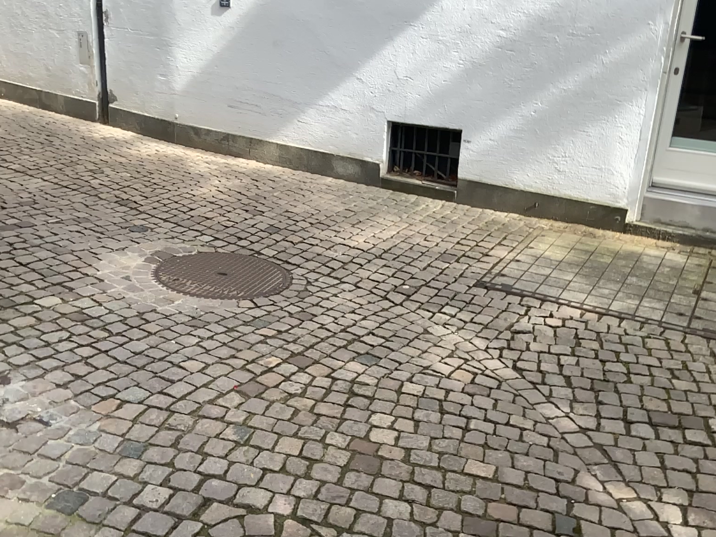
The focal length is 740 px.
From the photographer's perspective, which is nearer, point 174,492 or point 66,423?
point 174,492

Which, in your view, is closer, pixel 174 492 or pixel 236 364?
pixel 174 492

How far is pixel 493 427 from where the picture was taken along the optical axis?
2689 millimetres

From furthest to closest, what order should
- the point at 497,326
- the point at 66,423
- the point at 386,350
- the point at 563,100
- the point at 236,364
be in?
the point at 563,100 > the point at 497,326 > the point at 386,350 > the point at 236,364 > the point at 66,423

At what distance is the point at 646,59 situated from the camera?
4531mm

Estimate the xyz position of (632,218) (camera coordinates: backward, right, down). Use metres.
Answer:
(-4.81, 1.80, -0.33)

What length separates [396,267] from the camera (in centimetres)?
424

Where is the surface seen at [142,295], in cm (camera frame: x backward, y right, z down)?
(-360, -104, 13)

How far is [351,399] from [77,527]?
110cm

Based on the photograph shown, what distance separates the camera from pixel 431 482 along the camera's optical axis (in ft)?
7.68

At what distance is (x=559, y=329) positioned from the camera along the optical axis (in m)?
3.53

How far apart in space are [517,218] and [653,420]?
7.74 ft

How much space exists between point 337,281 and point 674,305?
177cm

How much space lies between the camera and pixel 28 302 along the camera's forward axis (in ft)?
11.0

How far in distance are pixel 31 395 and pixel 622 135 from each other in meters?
3.74

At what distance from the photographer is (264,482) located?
228cm

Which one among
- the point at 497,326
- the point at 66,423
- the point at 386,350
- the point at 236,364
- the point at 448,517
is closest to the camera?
the point at 448,517

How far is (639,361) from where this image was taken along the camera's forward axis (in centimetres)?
325

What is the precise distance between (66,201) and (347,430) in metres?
3.14

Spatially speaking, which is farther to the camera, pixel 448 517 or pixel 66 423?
pixel 66 423

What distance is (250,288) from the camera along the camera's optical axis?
3.82m

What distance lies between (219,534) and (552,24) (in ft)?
12.7

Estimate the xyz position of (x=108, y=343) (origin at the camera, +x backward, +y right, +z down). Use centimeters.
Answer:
(-306, -103, 31)
